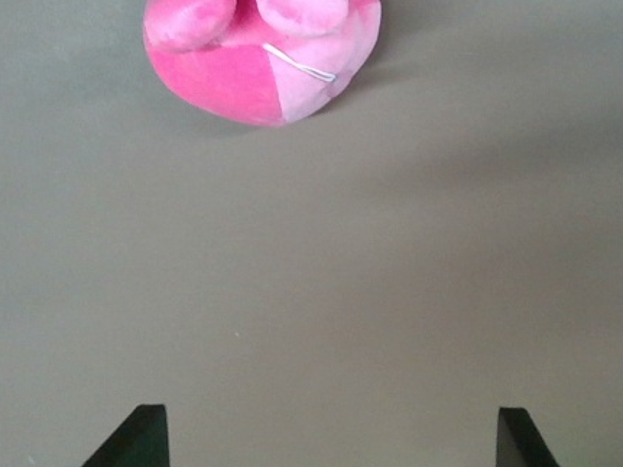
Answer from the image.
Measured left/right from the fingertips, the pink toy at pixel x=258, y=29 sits 61 millimetres left.
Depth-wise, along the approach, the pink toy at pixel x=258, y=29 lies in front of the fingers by 205 millimetres.
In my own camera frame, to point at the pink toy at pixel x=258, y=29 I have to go up.
